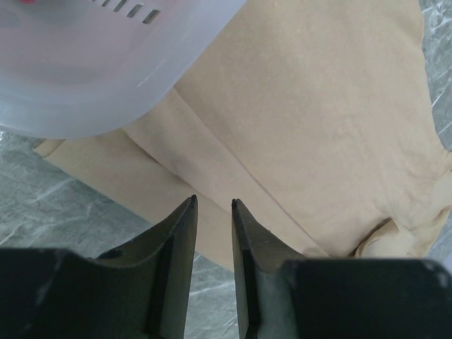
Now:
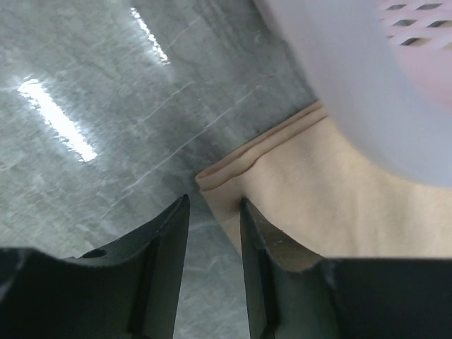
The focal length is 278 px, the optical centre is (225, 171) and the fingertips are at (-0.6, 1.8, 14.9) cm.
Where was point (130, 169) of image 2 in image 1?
out of view
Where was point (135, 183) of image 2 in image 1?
out of view
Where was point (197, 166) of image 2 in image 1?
[30, 139]
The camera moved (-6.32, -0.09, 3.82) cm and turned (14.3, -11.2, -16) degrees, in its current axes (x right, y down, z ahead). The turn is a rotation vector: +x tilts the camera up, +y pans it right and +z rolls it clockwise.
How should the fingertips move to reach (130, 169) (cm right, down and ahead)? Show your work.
Same point in image 1: out of view, so can't triangulate
Depth ≈ 14.2 cm
Right of the camera = (x - centre x) · depth / focal length = (130 - 225) · 14.2 / 278 = -4.9 cm
Down from the camera = (y - centre y) · depth / focal length = (169 - 171) · 14.2 / 278 = -0.1 cm
From the fingertips = (right, down, depth) - fingertips = (-4.9, -0.1, 14.2) - (-0.6, 1.8, 14.9) = (-4.3, -1.9, -0.7) cm
Between the fingers? maybe
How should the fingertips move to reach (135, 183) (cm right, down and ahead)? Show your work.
Same point in image 1: out of view, so can't triangulate
Depth ≈ 14.5 cm
Right of the camera = (x - centre x) · depth / focal length = (135 - 225) · 14.5 / 278 = -4.7 cm
Down from the camera = (y - centre y) · depth / focal length = (183 - 171) · 14.5 / 278 = 0.6 cm
From the fingertips = (right, down, depth) - fingertips = (-4.7, 0.6, 14.5) - (-0.6, 1.8, 14.9) = (-4.1, -1.2, -0.4) cm
Between the fingers? maybe
